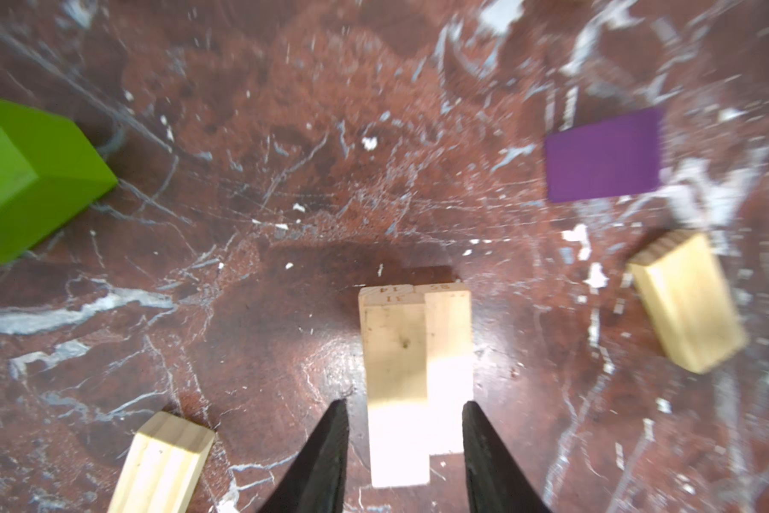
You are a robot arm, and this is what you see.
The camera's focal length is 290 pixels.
> Straight-line from the fingertips, is the wood block @ (172, 444) at most 0.2 m away? Answer yes or no.
yes
> Horizontally in the frame, is the hand to the right or left of the purple block @ (602, 157)?
left
> In the image, going from the purple block @ (602, 157) to the wood block @ (172, 444), is the direction up or down?
down
> Is 0.048 m forward too short, in the sense that the gripper's fingertips would stop short of the purple block @ (602, 157)? Answer yes or no.
yes
